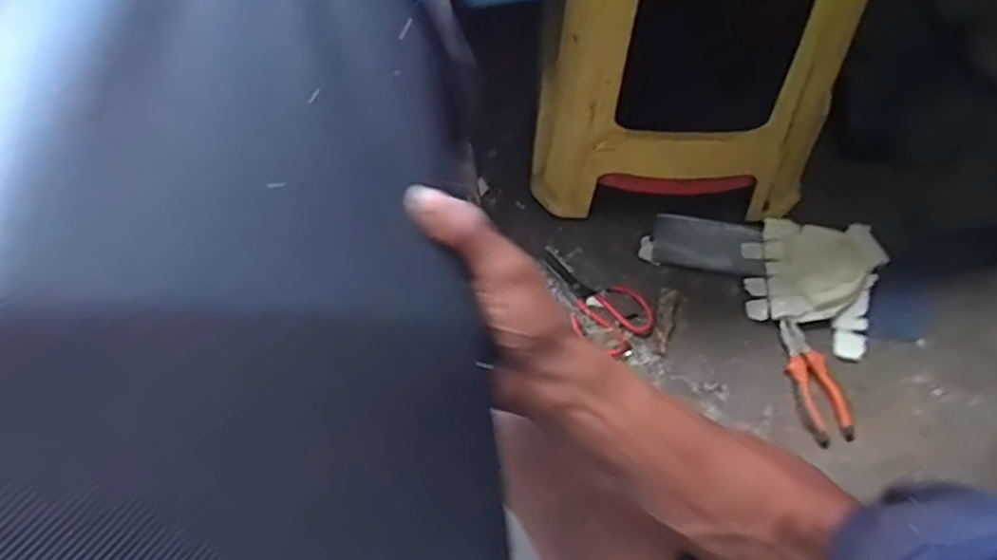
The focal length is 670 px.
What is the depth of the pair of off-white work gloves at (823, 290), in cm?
89.3
